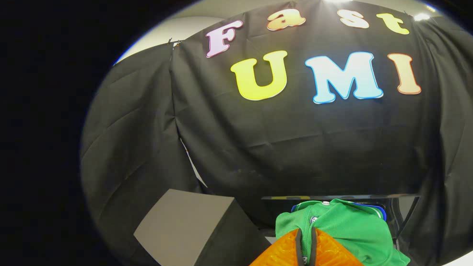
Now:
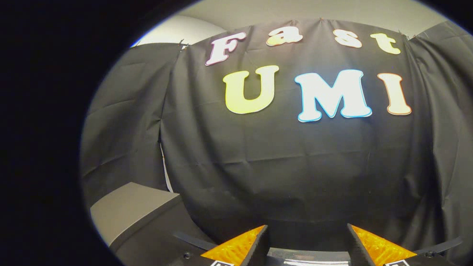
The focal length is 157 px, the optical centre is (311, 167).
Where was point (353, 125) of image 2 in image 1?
[365, 105]
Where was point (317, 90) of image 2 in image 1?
[329, 73]
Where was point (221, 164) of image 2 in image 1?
[246, 148]
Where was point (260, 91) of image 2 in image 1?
[272, 77]
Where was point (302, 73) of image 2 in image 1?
[312, 57]
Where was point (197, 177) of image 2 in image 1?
[224, 162]
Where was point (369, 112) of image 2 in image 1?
[380, 93]
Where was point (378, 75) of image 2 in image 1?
[388, 55]
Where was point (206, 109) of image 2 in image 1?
[220, 99]
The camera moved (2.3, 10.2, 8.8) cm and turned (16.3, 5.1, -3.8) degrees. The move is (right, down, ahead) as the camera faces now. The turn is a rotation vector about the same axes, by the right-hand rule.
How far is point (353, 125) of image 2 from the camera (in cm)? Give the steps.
In image 1: (365, 105)
Lens distortion: too large to triangulate
Depth ~ 70.0 cm
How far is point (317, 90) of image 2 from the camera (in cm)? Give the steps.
In image 1: (329, 73)
Lens distortion: too large to triangulate
Depth ~ 67.0 cm
